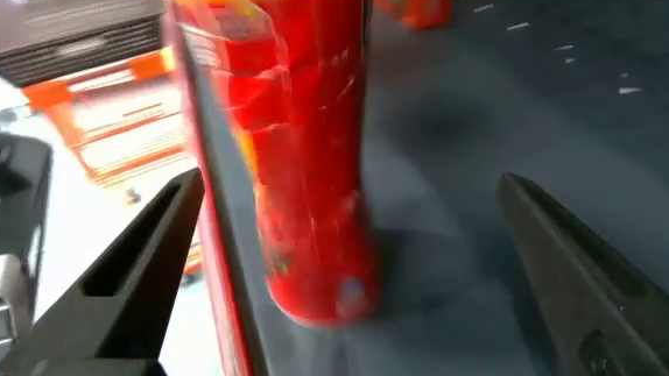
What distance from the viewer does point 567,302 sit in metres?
0.088

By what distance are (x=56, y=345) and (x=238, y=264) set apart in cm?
18.7

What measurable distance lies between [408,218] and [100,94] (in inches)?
29.14

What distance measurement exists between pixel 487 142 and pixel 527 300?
0.143 metres

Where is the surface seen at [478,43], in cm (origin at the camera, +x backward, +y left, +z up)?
(-41.4, -15.5, 15.6)

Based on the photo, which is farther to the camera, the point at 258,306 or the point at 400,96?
the point at 400,96

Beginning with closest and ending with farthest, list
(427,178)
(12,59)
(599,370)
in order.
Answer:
(599,370) → (427,178) → (12,59)

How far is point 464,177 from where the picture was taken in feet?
0.961

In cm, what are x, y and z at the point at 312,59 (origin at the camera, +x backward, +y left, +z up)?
(-11.4, 0.7, 3.8)

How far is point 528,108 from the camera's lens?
1.136 feet

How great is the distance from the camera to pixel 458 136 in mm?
327

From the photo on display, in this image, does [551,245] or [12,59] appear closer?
[551,245]

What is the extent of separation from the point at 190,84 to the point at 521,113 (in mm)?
332

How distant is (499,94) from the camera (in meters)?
0.366

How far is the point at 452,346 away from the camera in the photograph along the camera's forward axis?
0.685ft

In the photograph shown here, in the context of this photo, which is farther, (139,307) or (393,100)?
(393,100)

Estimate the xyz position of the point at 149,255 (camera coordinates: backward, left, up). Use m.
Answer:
(-0.084, 0.041, -0.015)

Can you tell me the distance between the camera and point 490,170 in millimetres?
296

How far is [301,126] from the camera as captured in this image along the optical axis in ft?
0.421

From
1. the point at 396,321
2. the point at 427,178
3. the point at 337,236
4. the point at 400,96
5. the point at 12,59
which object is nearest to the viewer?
the point at 337,236

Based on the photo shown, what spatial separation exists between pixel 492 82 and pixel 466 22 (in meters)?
0.097

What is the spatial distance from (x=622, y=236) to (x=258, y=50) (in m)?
0.261

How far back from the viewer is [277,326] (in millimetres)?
219
